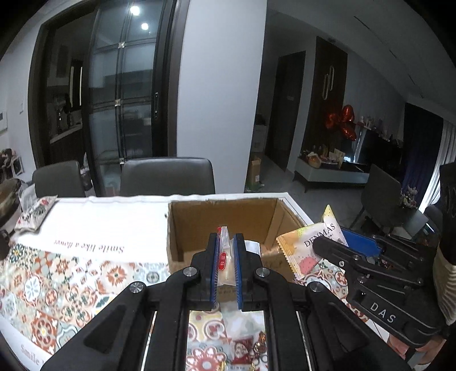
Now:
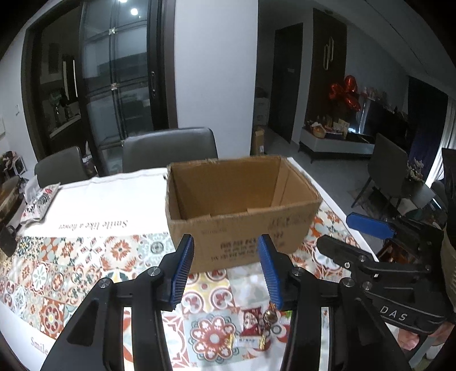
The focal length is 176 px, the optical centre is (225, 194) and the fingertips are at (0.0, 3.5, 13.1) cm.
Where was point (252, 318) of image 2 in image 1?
[243, 348]
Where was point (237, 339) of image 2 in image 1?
[228, 367]
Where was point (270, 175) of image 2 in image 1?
[265, 216]
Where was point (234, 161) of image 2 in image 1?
[232, 202]
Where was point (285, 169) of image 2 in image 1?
[280, 211]
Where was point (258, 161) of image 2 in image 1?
[255, 203]
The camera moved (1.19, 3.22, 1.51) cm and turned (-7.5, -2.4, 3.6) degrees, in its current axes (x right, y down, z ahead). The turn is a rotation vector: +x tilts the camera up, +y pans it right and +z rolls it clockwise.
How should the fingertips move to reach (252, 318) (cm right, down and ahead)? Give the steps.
Same point in image 1: (243, 348)
Lens distortion: too large to triangulate
Depth ≈ 22.1 cm
Right of the camera ≈ 4.1 cm
Down from the camera ≈ 19.2 cm
From the fingertips = (right, down, depth) − fingertips = (4.1, 19.2, 22.1) − (0.0, 3.5, 13.1) = (4.1, 15.7, 9.0) cm
Between the fingers? no
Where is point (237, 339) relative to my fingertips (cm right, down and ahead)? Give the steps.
Same point in image 1: (228, 367)
Lens distortion: too large to triangulate
Depth ≈ 19.8 cm
Right of the camera ≈ 1.8 cm
Down from the camera ≈ 22.1 cm
From the fingertips = (right, down, depth) − fingertips = (1.8, 22.1, 19.8) − (0.0, 3.5, 13.1) = (1.8, 18.6, 6.7) cm
Between the fingers? no
